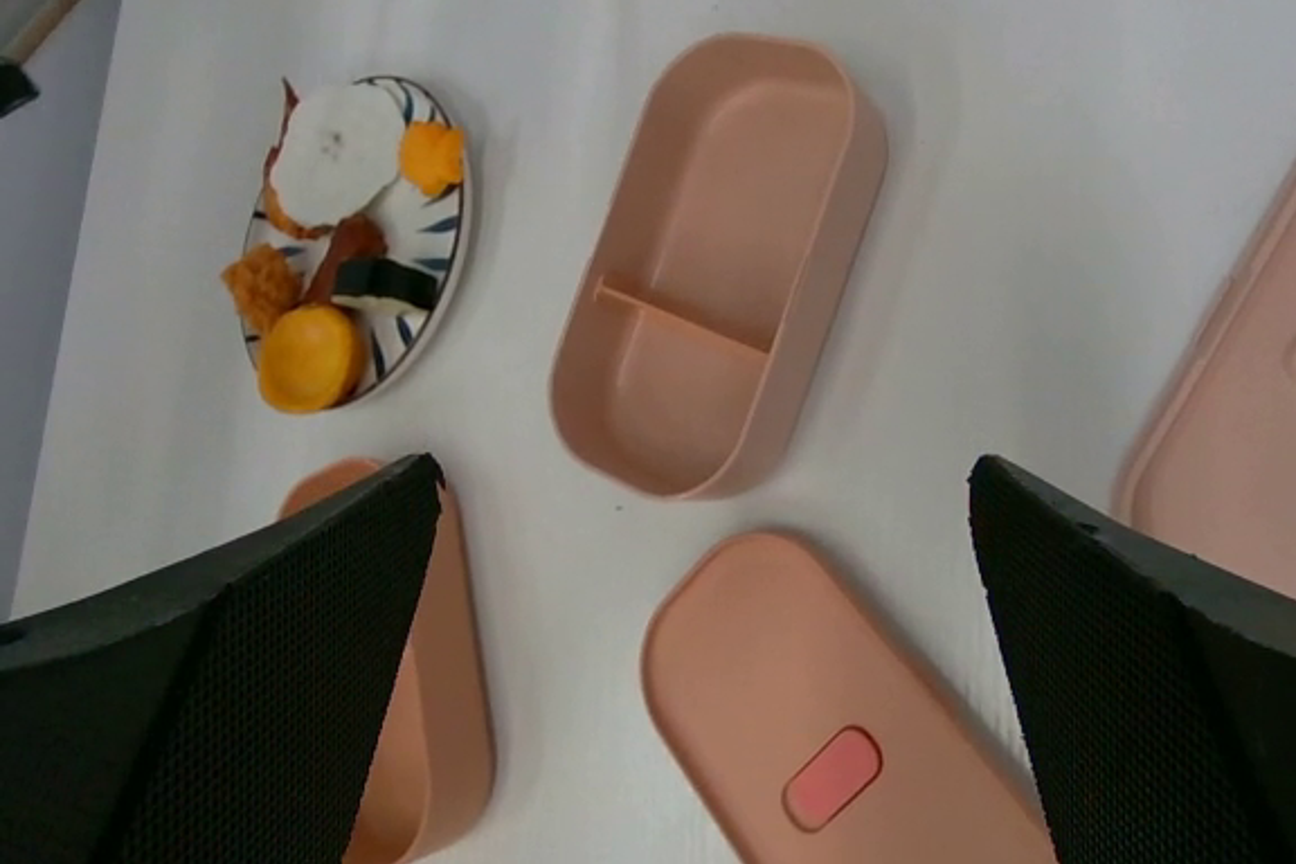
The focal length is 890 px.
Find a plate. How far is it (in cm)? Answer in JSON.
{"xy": [428, 230], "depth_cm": 49.2}
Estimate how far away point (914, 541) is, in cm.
32.8
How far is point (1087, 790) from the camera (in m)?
0.10
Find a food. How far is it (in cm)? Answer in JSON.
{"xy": [383, 286], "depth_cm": 44.7}
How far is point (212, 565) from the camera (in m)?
0.09
